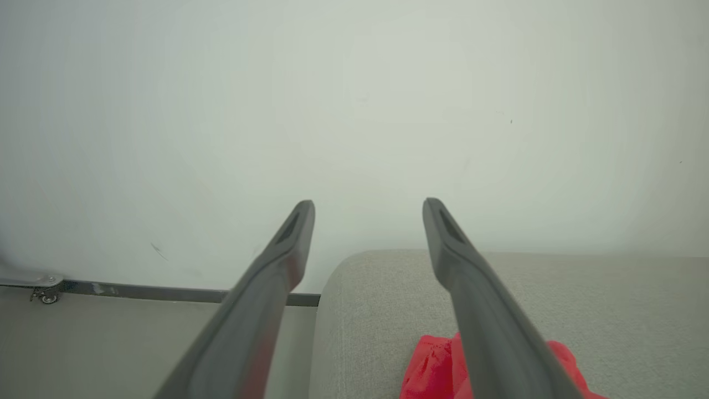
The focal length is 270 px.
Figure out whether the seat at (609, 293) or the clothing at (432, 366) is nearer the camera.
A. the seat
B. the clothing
B
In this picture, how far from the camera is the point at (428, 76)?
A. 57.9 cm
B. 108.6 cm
A
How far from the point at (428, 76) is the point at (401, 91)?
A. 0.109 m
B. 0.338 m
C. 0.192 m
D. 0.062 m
D
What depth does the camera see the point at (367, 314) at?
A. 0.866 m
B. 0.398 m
B
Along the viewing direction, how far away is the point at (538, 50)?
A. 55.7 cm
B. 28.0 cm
A
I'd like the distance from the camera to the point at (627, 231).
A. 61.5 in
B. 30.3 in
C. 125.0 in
B
